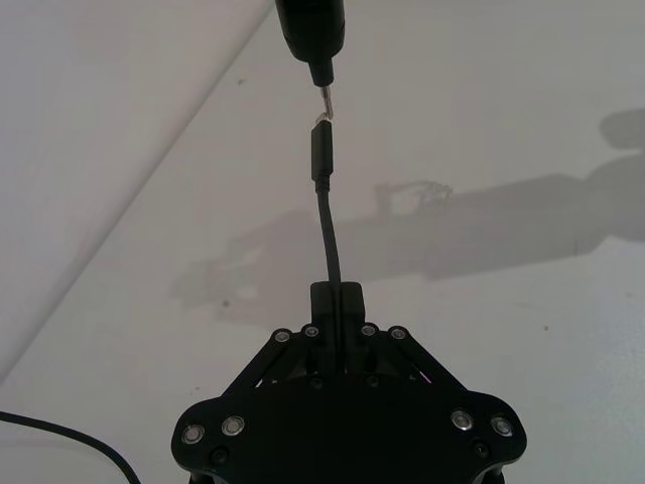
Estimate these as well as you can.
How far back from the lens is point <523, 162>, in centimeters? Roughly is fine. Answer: 29 centimeters or so.
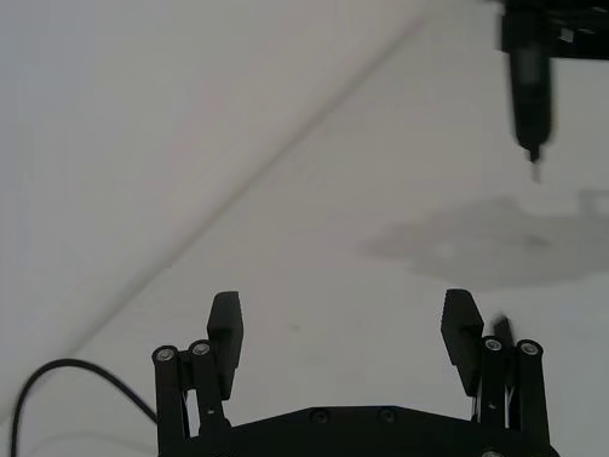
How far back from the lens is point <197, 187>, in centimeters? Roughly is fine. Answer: 52 centimeters or so.
